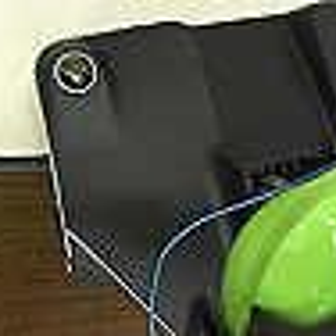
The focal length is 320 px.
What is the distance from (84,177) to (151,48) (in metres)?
0.20

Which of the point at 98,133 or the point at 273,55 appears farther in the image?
the point at 273,55

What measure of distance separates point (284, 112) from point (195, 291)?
299 mm

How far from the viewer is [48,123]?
0.40m

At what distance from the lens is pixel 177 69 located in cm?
44.2

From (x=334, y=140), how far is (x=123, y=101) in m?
0.33

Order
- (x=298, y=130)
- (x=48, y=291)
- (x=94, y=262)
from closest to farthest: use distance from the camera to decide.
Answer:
(x=94, y=262)
(x=298, y=130)
(x=48, y=291)

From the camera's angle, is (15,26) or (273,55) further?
(15,26)

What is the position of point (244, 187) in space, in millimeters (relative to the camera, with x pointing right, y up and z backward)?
(96, -25, -407)

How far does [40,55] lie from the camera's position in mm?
410

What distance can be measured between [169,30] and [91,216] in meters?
0.27

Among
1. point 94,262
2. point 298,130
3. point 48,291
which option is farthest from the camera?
point 48,291

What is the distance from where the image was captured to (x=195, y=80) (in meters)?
0.44

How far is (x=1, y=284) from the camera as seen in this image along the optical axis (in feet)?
2.14

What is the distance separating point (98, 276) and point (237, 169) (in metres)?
0.22

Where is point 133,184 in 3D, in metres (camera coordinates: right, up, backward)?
(-0.043, -0.020, -0.406)

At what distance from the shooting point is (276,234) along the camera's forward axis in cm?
13.3

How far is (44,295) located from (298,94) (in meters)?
0.62

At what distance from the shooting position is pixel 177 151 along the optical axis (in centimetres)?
42.0

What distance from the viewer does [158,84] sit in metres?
0.43

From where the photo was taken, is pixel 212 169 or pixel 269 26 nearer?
pixel 212 169

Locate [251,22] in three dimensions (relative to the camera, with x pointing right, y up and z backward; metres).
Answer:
(0.137, 0.236, -0.533)

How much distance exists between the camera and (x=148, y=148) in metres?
0.42
